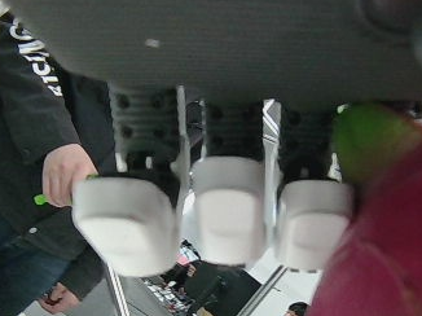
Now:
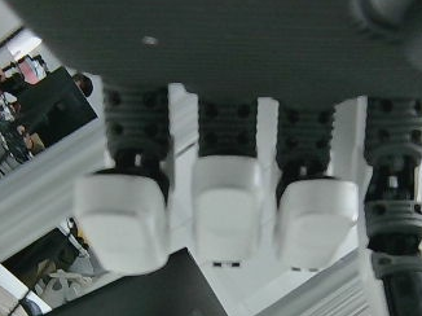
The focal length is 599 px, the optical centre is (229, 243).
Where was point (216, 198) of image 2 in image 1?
moved
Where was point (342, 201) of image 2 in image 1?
moved
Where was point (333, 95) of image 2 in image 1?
on the gripper
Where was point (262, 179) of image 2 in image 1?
moved
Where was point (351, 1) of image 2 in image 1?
on the gripper
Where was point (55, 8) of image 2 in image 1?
on the gripper
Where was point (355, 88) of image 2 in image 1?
on the gripper
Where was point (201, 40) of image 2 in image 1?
on the gripper
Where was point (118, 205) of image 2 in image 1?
moved
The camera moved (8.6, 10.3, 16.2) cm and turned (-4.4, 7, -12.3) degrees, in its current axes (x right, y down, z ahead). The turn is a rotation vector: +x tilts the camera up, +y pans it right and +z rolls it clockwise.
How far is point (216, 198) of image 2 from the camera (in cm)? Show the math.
In image 1: it moved, so can't triangulate
Depth by eye ≈ 13.6 cm
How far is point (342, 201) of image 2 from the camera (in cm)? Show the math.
In image 1: it moved, so can't triangulate
Depth by eye ≈ 13.6 cm
